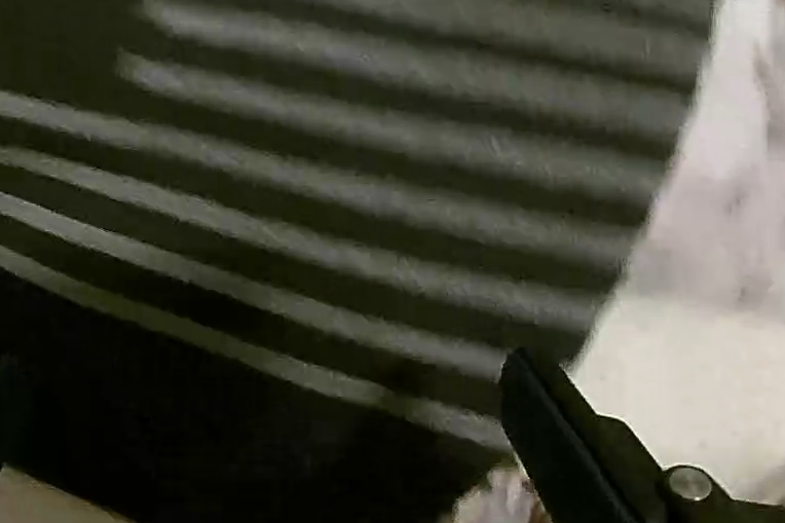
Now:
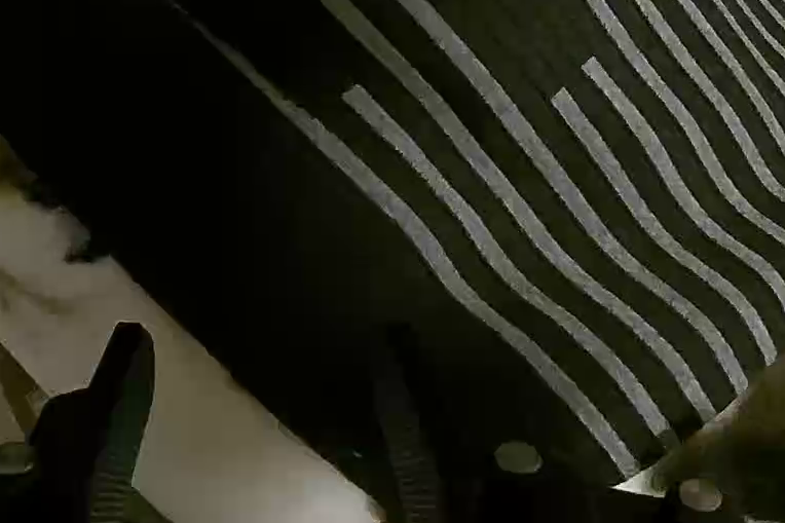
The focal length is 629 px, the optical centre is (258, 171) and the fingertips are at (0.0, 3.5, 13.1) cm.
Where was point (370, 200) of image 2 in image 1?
[23, 279]
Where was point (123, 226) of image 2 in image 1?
out of view
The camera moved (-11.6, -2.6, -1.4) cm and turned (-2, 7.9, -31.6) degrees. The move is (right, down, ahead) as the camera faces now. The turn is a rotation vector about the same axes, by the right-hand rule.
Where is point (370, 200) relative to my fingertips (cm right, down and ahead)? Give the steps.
Same point in image 1: (23, 279)
Lens distortion: small
With the camera's turn undone = (23, 279) rotated by (2, -7.9, 31.6) degrees = (-95, 92)
Parallax in x = -95 - 370 = -465 px
Pixels from centre = -95 - 258 = -353 px
Depth = (focal length * move right - pixels from centre * move ahead) / parallax = (629 * (-11.6) - (-353) * (-1.4)) / (-465) = (-7296.4 - 494.2) / (-465) = -7790.6 / (-465) = 16.8 cm
Right of the camera = (x - centre x) * depth / focal length = (370 - 258) * 16.8 / 629 = 3.0 cm
Down from the camera = (y - centre y) * depth / focal length = (200 - 171) * 16.8 / 629 = 0.8 cm
Offset = (right, down, depth) - fingertips = (3.0, 0.8, 16.8) - (0.0, 3.5, 13.1) = (3.0, -2.7, 3.7) cm
Between the fingers? no
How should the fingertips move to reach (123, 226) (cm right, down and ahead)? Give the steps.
Same point in image 1: out of view, so can't triangulate
Depth by eye: about 16.7 cm
Right of the camera = (x - centre x) * depth / focal length = (123 - 258) * 16.7 / 629 = -3.6 cm
Down from the camera = (y - centre y) * depth / focal length = (226 - 171) * 16.7 / 629 = 1.5 cm
Offset = (right, down, depth) - fingertips = (-3.6, 1.5, 16.7) - (0.0, 3.5, 13.1) = (-3.6, -2.0, 3.6) cm
Between the fingers? no
